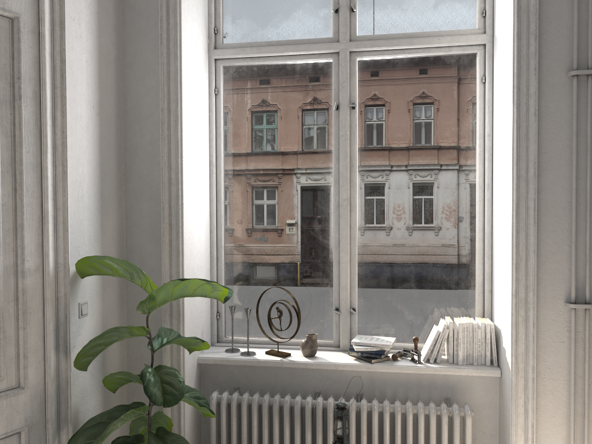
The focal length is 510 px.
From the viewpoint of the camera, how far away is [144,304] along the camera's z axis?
8.05ft

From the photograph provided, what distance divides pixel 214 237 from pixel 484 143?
1.80 metres

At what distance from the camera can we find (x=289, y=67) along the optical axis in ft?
10.9

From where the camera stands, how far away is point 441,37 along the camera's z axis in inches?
123

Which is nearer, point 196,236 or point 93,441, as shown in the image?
point 93,441

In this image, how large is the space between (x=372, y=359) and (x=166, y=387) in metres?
1.25

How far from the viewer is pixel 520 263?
2.64 m

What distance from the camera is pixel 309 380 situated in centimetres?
312

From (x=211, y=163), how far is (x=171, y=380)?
1523 mm

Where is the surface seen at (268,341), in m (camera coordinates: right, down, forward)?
(-0.18, 0.76, 3.37)

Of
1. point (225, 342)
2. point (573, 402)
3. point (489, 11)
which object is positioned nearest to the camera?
point (573, 402)

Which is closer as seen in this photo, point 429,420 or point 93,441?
point 93,441

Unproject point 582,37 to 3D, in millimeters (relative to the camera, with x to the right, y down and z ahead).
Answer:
(1437, -948, 2571)

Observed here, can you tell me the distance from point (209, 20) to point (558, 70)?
212cm

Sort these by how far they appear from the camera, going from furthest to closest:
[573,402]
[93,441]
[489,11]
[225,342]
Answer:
[225,342]
[489,11]
[573,402]
[93,441]

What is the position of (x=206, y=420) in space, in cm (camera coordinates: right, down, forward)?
(-57, 122, 323)

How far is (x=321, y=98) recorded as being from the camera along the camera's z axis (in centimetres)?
330

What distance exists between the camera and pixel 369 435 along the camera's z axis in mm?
3068

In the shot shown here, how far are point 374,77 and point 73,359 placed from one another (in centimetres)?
236

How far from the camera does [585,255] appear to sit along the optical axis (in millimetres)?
2562

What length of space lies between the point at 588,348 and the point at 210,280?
2.21 meters

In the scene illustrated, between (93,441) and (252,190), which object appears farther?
(252,190)

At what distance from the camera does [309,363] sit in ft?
9.98
